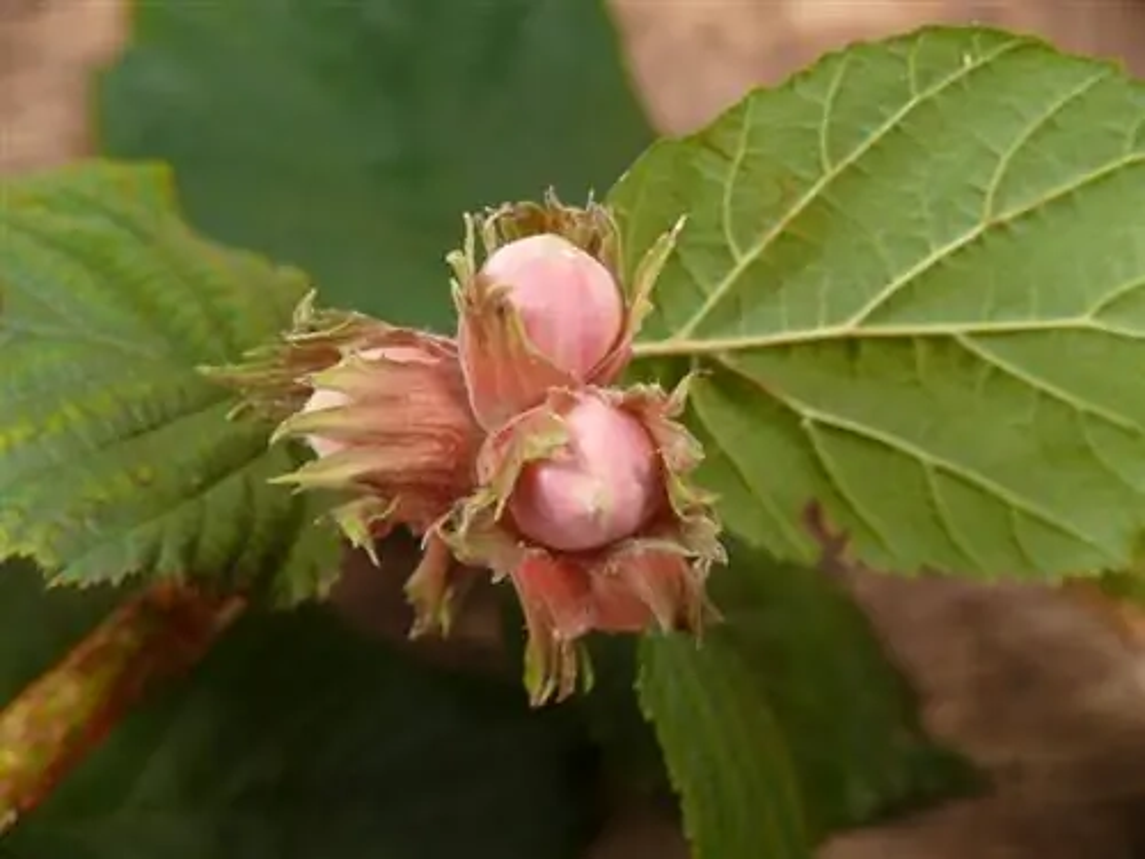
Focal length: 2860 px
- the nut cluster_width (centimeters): 5
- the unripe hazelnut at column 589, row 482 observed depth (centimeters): 29
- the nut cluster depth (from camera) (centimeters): 29
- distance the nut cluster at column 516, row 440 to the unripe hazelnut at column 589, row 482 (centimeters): 1
